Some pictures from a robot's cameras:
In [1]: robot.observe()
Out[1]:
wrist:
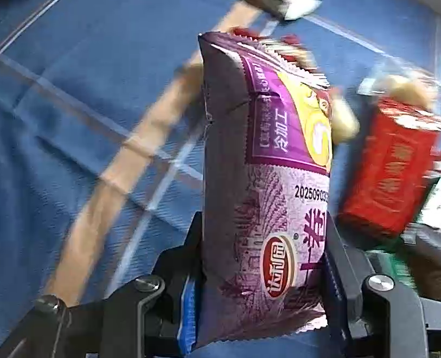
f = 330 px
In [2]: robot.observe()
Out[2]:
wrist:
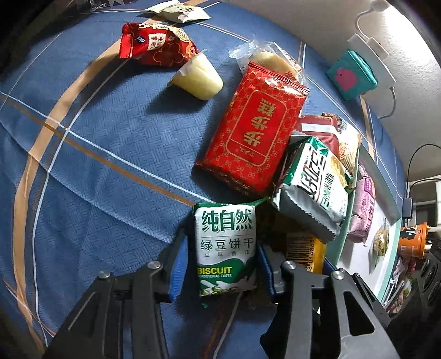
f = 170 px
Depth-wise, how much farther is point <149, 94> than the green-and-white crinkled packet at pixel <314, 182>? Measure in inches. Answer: 1.4 inches
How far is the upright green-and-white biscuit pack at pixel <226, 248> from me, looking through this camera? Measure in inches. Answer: 4.1 inches
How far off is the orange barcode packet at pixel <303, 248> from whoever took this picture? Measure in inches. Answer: 4.2 inches
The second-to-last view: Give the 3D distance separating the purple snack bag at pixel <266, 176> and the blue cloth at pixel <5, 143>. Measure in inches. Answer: 9.9 inches
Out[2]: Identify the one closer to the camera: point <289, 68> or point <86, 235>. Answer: Point <86, 235>
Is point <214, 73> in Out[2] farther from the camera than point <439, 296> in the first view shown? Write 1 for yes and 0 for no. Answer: 0
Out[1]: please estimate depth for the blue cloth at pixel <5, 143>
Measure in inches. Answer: 9.6 inches
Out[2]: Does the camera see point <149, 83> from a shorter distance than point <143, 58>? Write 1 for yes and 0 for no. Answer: 0
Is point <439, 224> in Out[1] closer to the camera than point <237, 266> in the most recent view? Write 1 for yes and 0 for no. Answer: 0
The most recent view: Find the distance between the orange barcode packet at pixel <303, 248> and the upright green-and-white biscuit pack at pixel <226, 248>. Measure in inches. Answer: 2.2 inches
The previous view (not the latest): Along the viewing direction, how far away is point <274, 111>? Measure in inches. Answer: 3.7 inches
